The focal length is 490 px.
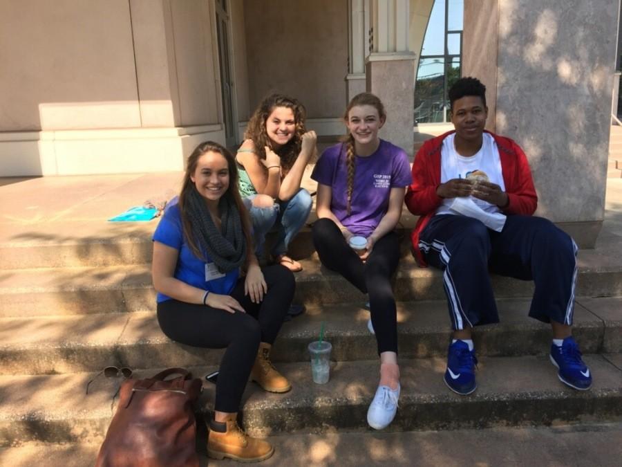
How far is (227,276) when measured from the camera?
2.58 metres

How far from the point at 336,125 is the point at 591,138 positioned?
10049 millimetres

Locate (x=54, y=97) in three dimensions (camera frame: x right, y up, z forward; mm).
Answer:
(-3357, 1780, 6438)

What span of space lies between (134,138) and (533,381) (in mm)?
5684

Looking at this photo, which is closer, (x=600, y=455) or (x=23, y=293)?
(x=600, y=455)

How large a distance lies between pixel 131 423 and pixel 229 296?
71 cm

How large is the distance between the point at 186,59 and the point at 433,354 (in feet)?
19.4

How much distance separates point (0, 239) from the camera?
11.2ft

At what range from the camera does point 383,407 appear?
229 centimetres

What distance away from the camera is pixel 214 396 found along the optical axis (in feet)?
8.07

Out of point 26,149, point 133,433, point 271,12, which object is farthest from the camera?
point 271,12

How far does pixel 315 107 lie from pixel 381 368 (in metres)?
11.3

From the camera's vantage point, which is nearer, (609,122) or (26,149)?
(609,122)

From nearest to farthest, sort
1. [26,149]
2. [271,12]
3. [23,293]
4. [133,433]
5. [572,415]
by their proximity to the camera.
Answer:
[133,433] → [572,415] → [23,293] → [26,149] → [271,12]

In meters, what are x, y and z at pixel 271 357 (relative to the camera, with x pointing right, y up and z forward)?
(-0.22, -0.70, 2.78)

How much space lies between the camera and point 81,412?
2365 mm

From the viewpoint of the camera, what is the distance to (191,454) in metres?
2.13

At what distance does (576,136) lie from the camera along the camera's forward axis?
130 inches

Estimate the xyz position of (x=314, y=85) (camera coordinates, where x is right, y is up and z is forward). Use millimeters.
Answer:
(99, 3860, 12852)

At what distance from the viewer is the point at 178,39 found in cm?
681

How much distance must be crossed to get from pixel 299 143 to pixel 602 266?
2.08 metres

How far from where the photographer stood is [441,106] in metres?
17.0
